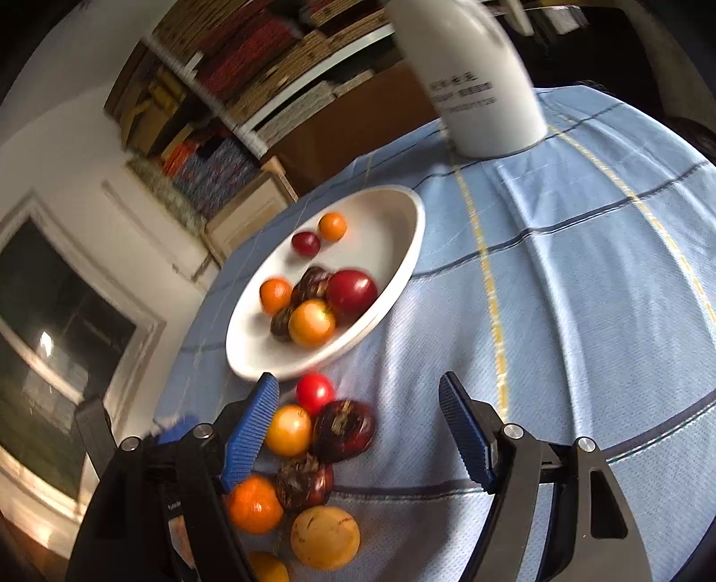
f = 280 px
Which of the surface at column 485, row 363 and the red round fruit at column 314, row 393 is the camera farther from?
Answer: the red round fruit at column 314, row 393
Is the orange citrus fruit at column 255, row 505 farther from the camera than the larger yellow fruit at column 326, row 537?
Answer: yes
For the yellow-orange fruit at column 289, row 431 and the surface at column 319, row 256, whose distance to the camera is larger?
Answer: the surface at column 319, row 256
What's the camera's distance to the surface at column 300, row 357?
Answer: 9.3 in
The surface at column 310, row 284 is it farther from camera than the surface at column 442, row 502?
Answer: yes
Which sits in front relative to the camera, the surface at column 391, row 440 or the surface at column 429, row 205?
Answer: the surface at column 391, row 440
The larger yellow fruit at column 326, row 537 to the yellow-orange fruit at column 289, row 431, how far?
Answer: 3.1 in
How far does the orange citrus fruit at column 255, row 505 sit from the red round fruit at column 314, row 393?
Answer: 3.6 in
